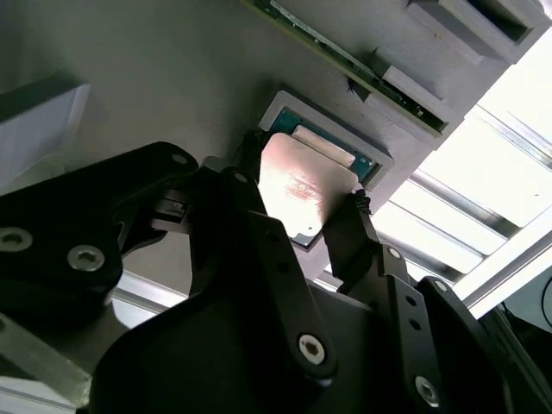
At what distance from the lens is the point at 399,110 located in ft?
0.396

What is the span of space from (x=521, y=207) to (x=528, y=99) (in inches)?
2.32

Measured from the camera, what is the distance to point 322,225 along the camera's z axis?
157 mm

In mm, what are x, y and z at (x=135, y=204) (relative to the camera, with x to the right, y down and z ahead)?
(-36, 0, 89)

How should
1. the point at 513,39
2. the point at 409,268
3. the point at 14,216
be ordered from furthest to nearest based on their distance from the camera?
the point at 409,268, the point at 513,39, the point at 14,216

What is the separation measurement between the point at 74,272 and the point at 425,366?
0.072 meters

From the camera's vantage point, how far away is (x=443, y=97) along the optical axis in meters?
0.141

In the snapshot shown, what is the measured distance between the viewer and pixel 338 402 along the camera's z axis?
0.061m

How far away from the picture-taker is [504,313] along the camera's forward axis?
3.543 ft

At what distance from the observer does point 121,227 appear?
8.6 centimetres

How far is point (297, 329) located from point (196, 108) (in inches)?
4.34

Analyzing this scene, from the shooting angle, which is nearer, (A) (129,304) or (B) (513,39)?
(B) (513,39)

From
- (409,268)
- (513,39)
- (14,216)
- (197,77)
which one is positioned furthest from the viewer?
(409,268)

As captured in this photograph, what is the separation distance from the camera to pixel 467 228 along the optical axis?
0.609ft

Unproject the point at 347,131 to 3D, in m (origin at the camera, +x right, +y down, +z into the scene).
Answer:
(0.030, -0.030, 0.139)

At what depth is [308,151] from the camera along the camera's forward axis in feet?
0.450

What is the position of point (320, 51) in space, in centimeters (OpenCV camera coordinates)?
(1.5, -4.9, 10.9)

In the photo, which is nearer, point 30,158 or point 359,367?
point 359,367

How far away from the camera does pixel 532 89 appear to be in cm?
14.5

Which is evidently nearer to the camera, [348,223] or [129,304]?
[348,223]

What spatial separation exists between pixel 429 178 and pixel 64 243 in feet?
0.520

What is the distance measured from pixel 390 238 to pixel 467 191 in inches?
1.82
